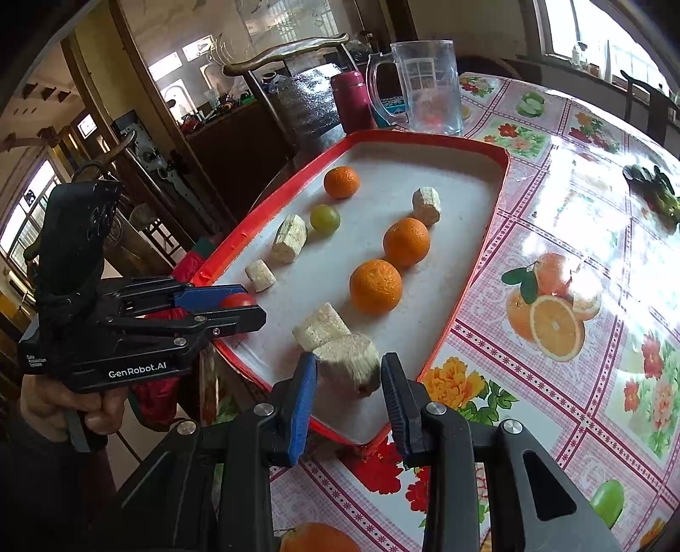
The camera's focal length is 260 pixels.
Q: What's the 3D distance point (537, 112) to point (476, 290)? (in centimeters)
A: 38.5 cm.
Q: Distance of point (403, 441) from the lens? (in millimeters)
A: 71 mm.
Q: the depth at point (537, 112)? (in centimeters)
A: 26.5 cm.
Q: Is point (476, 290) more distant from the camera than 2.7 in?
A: Yes.
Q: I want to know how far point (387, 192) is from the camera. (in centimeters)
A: 25.2 cm.
